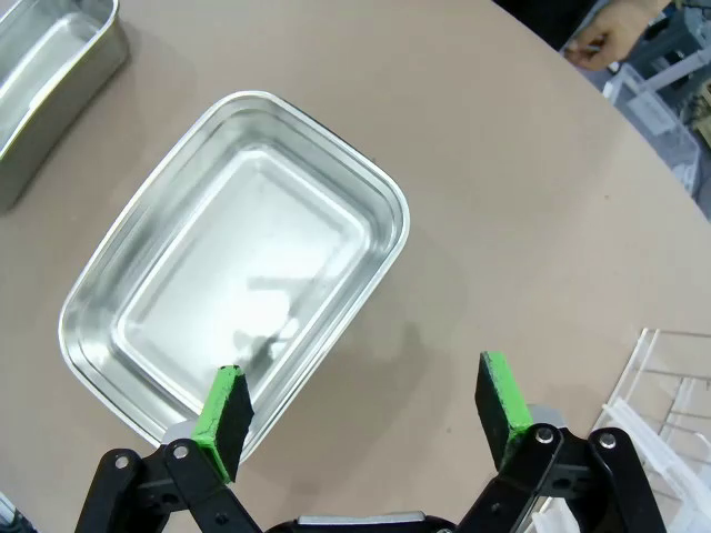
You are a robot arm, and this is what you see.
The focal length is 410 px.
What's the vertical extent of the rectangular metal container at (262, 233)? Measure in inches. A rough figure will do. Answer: 2 inches
